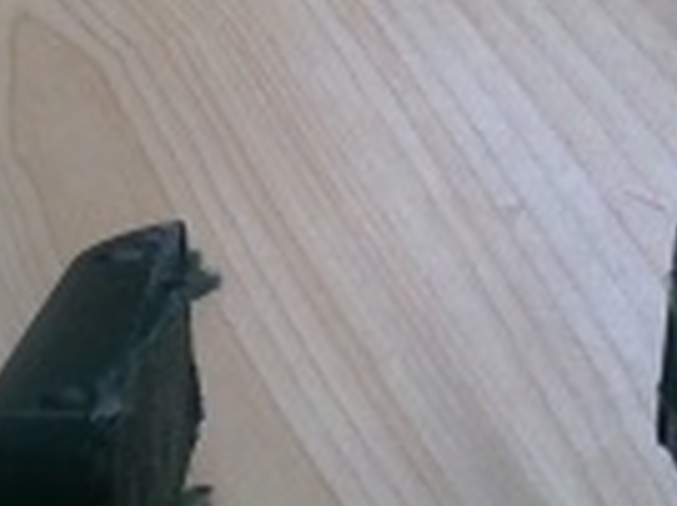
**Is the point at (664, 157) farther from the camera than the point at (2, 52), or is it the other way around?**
The point at (2, 52)

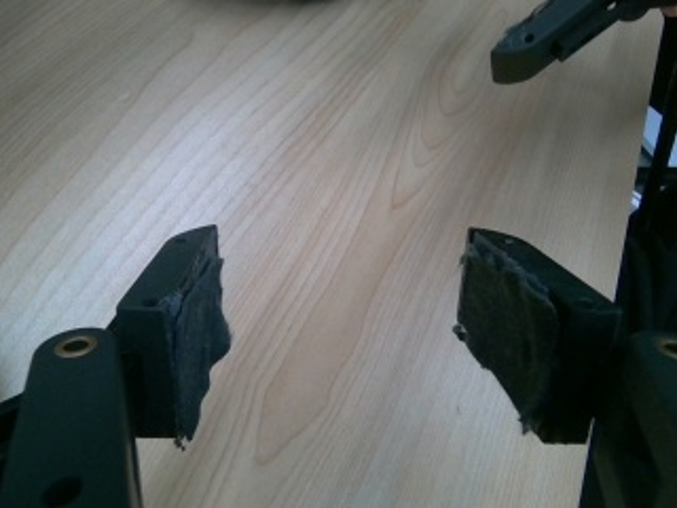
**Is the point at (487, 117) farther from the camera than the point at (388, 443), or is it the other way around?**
The point at (487, 117)

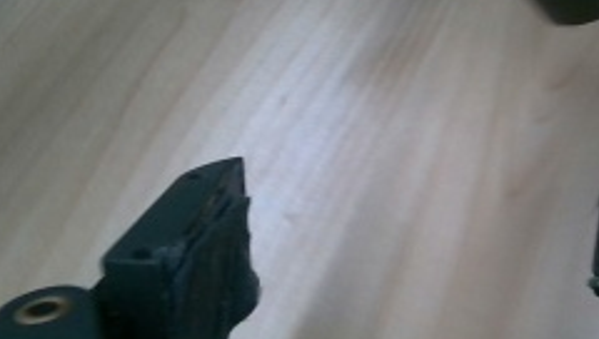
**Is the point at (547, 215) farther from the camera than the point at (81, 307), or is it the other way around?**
The point at (547, 215)

